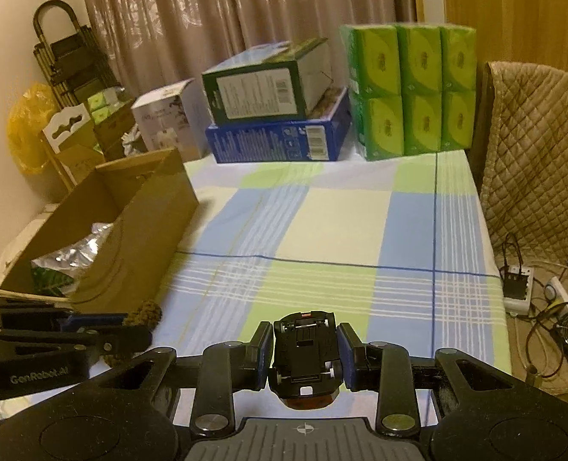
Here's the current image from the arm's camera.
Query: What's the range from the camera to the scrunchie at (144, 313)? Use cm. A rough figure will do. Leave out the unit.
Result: 21
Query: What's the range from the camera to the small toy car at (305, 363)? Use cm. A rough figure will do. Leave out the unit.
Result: 12
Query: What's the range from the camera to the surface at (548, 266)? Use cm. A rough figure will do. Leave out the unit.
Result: 65
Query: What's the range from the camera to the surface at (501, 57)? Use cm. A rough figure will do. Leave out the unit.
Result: 50
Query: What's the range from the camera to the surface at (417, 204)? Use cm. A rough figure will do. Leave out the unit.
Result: 48
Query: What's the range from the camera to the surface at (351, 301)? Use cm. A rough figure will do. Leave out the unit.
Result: 37
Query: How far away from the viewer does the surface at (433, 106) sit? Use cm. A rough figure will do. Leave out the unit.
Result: 53
